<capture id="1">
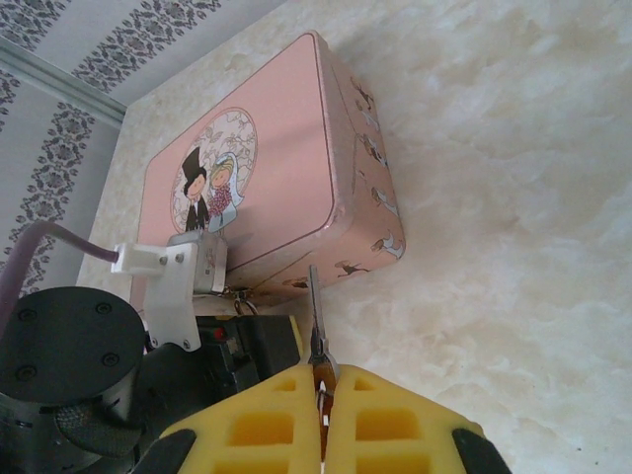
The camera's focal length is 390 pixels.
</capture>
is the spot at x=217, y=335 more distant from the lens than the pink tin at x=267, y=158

no

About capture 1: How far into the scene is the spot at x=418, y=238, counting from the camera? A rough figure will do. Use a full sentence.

The distance between the lens and the spot at x=418, y=238 is 11 inches.

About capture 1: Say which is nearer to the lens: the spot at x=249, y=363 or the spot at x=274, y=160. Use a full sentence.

Depth-wise, of the spot at x=249, y=363 and the spot at x=274, y=160, the nearer is the spot at x=249, y=363.

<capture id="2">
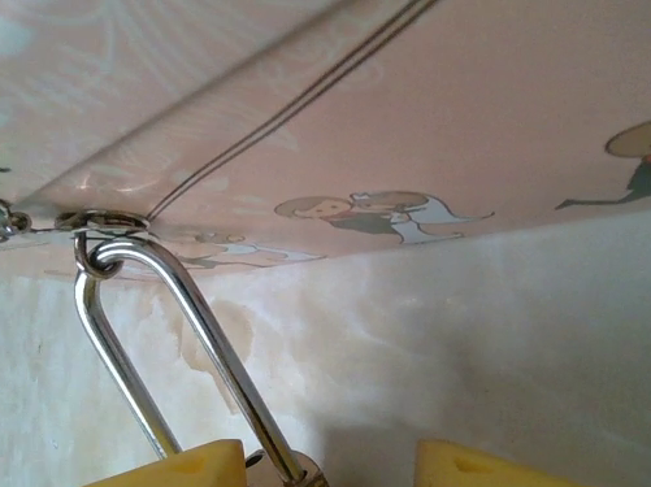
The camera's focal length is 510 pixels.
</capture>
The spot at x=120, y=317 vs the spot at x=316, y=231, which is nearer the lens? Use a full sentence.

When the spot at x=120, y=317 and the spot at x=316, y=231 are compared by distance to the camera, the closer is the spot at x=316, y=231.

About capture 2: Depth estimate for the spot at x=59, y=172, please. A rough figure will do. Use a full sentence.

The camera's distance to the spot at x=59, y=172 comes out to 3 inches.

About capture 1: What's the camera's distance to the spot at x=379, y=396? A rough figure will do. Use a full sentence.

Looking through the camera, the spot at x=379, y=396 is about 3 inches away.

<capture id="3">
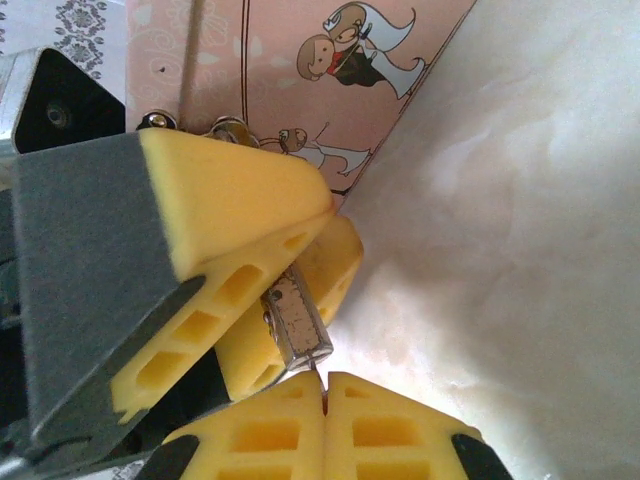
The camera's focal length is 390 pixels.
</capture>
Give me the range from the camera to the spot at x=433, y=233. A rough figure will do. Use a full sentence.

Seen from the camera, the spot at x=433, y=233 lies at a depth of 5 inches.

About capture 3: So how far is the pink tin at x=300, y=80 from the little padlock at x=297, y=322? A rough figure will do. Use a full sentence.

In the real scene, the pink tin at x=300, y=80 and the little padlock at x=297, y=322 are separated by 3 inches, point to point.

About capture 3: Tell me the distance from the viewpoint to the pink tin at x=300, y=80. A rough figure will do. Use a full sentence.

Seen from the camera, the pink tin at x=300, y=80 lies at a depth of 5 inches.

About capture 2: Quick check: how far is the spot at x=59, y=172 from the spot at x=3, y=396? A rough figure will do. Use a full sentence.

The direct distance between the spot at x=59, y=172 and the spot at x=3, y=396 works out to 11 inches.

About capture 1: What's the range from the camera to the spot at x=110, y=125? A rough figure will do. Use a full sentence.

In camera coordinates, the spot at x=110, y=125 has a depth of 33 inches.

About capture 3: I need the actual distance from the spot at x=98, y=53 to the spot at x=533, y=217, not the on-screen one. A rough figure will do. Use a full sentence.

The segment joining the spot at x=98, y=53 and the spot at x=533, y=217 has a length of 31 inches.

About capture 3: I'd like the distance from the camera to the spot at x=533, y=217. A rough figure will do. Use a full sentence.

Seen from the camera, the spot at x=533, y=217 lies at a depth of 3 inches.

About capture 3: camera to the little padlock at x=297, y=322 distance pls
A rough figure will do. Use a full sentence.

The camera's distance to the little padlock at x=297, y=322 comes out to 4 inches.

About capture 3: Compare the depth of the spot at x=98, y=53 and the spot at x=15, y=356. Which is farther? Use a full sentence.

Of the spot at x=98, y=53 and the spot at x=15, y=356, the more remote from the camera is the spot at x=98, y=53.

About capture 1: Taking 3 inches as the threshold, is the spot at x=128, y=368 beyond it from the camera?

yes

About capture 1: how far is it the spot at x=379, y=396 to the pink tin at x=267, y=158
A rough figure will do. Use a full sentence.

A straight line from the spot at x=379, y=396 to the pink tin at x=267, y=158 would be 9 inches long.

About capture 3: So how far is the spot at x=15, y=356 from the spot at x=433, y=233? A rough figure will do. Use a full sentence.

The 3D distance between the spot at x=15, y=356 and the spot at x=433, y=233 comes to 4 inches.

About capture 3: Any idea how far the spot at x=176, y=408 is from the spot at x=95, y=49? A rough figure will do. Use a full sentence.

The distance of the spot at x=176, y=408 from the spot at x=95, y=49 is about 29 inches.

